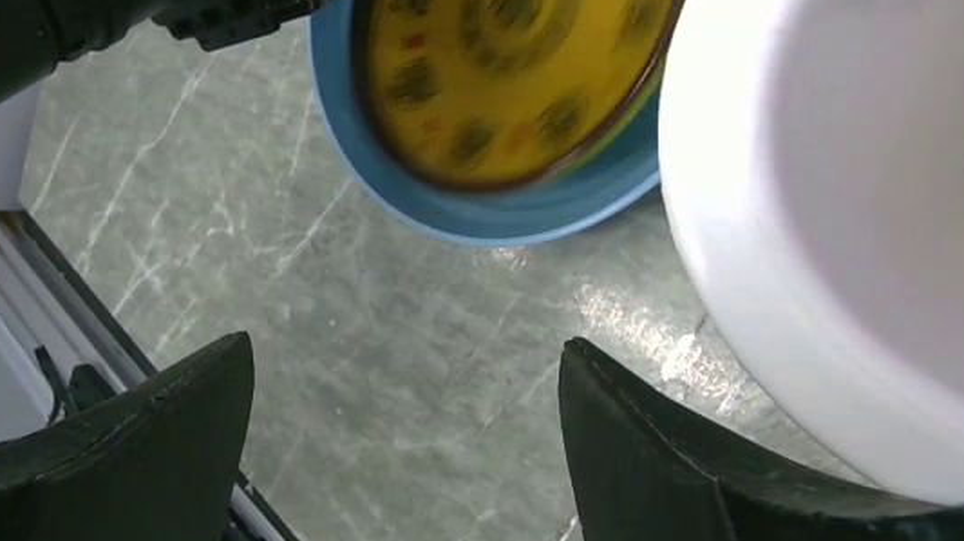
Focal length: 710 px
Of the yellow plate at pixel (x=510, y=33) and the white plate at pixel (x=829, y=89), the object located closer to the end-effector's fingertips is the white plate.
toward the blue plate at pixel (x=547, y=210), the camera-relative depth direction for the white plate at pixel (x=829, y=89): farther
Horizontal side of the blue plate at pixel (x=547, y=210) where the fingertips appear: left
